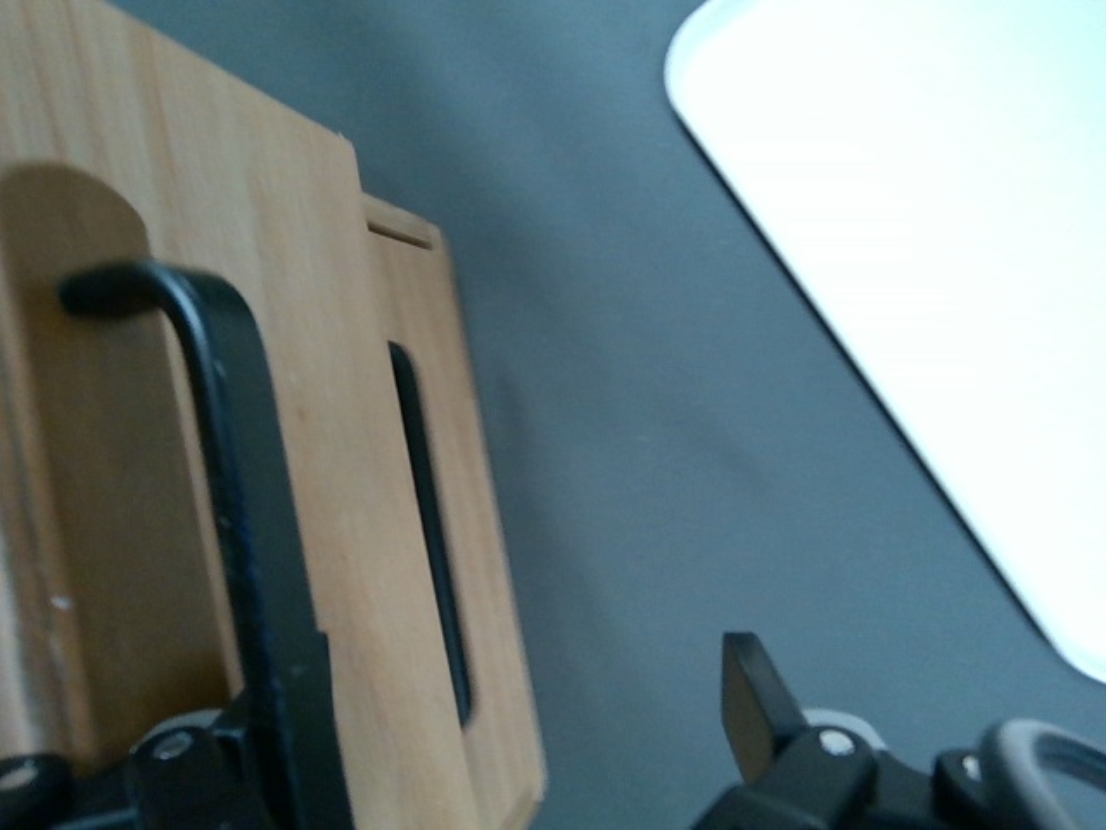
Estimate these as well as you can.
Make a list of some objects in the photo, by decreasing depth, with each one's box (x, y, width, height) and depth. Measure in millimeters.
- white tray: [665, 0, 441, 681], 309 mm
- wooden box: [0, 0, 544, 830], 145 mm

